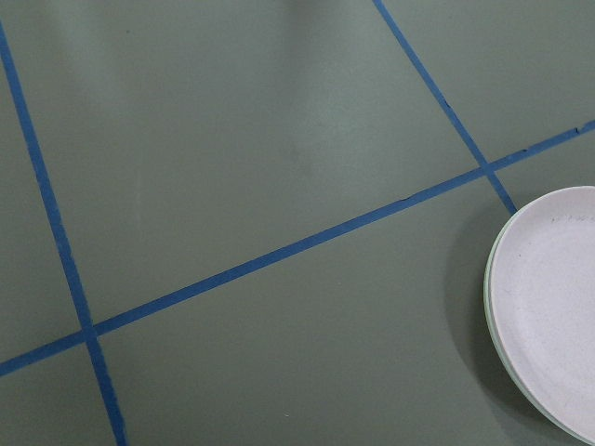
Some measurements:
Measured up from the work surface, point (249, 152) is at 0.0 centimeters.
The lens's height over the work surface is 37.7 centimeters.
